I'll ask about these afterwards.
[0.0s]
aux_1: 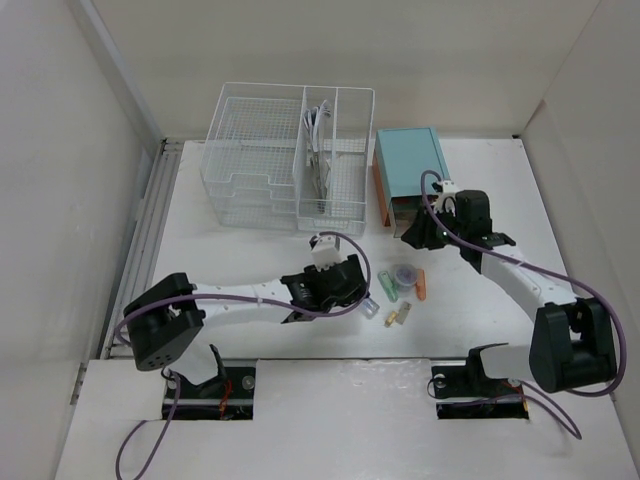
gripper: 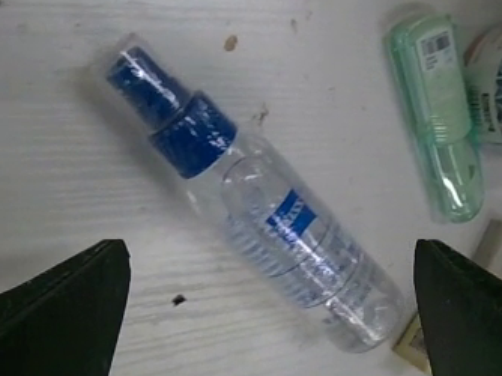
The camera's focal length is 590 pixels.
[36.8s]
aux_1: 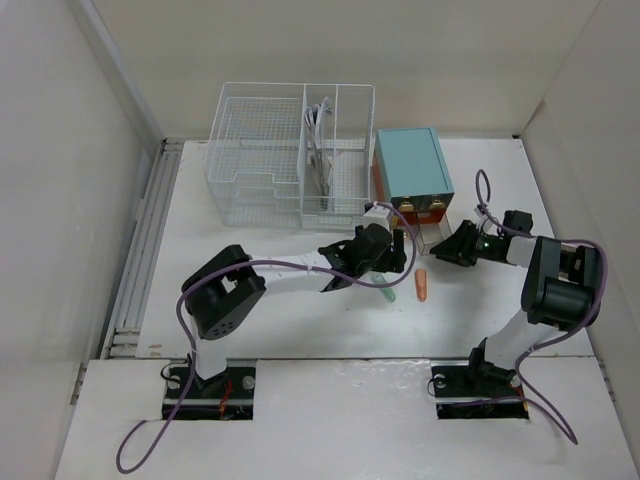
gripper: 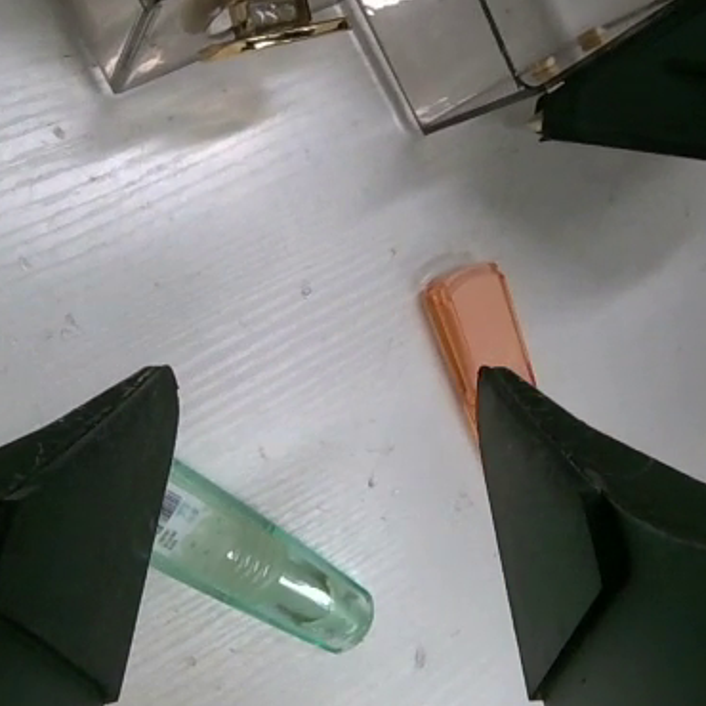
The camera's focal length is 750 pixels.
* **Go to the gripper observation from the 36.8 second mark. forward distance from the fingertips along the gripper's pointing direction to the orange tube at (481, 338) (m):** 0.060
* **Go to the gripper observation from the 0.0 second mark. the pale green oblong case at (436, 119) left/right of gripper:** right
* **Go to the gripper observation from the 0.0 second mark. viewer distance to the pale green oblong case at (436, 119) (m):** 0.225
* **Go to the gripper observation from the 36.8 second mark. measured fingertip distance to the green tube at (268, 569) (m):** 0.087
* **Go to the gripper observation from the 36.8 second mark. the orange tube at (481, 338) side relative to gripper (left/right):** right
